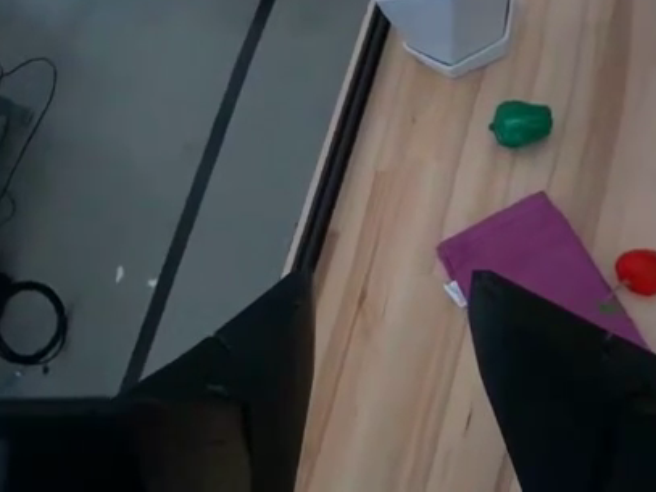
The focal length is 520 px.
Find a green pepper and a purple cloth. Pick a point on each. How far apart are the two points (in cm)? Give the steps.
Green pepper: at (523, 120), depth ≈ 49.5 cm
Purple cloth: at (523, 244), depth ≈ 49.0 cm
Difference across the image ≈ 11.7 cm
Depth difference = 49.5 - 49.0 = 0.5 cm
Straight-line distance = √(difference across the image² + depth difference²) = √(11.7² + 0.5²) = 11.7 cm
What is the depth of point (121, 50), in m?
2.293
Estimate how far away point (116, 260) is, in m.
1.898
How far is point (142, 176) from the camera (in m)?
1.981
